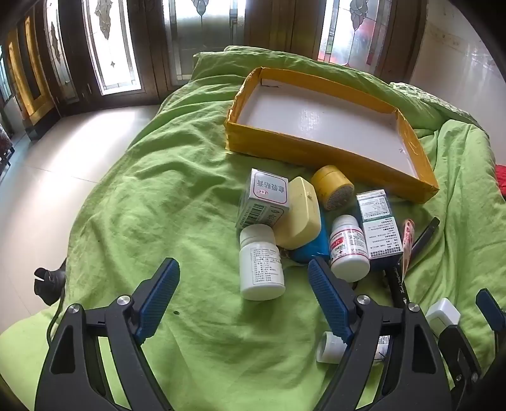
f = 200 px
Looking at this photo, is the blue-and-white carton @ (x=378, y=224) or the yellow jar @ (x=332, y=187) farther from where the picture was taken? the yellow jar
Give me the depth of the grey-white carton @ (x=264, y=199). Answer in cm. 14.6 centimetres
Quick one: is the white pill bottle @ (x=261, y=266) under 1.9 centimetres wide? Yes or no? no
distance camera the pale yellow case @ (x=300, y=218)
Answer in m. 0.154 metres
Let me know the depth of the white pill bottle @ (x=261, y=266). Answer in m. 0.134 metres
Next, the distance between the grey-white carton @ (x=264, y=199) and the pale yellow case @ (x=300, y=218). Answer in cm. 3.5 centimetres
